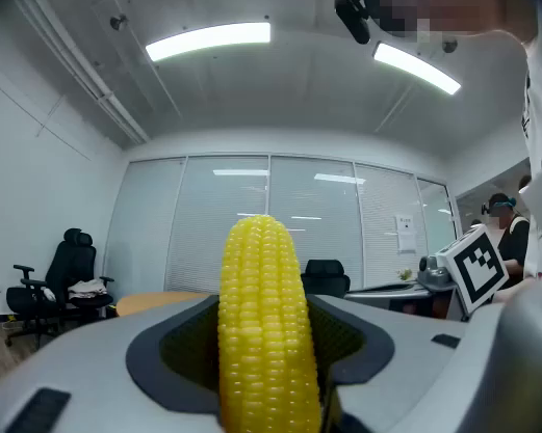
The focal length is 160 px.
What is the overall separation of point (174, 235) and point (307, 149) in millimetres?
1930

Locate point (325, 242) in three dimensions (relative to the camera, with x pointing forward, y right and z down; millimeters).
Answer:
(1603, 573, 273)

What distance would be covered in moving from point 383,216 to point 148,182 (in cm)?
306.7

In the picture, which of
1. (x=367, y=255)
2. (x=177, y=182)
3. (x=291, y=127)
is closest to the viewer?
(x=367, y=255)

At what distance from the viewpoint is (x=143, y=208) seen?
1.665 m

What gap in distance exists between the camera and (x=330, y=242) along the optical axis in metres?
1.603

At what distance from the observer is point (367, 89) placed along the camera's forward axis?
1.838 meters

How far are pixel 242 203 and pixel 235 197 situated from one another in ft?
0.350

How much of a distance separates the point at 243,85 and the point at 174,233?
239.2cm

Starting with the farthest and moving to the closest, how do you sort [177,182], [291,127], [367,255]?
[291,127] → [177,182] → [367,255]

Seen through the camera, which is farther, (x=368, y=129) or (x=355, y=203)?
(x=368, y=129)

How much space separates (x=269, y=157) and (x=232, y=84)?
1464mm

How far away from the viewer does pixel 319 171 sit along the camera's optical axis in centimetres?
183.3

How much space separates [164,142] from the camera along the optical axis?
1.944 m

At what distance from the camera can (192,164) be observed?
183.5 cm

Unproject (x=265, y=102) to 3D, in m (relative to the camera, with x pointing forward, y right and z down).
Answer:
(2.137, -0.063, -1.782)

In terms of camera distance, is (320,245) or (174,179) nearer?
(320,245)

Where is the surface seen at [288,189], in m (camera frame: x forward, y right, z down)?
(1.757, 0.201, -0.307)

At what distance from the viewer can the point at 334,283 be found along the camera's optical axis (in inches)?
54.09

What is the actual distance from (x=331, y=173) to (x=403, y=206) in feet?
3.551

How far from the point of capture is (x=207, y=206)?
168.6 cm

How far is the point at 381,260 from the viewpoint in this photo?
155.6 centimetres

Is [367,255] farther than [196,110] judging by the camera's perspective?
No
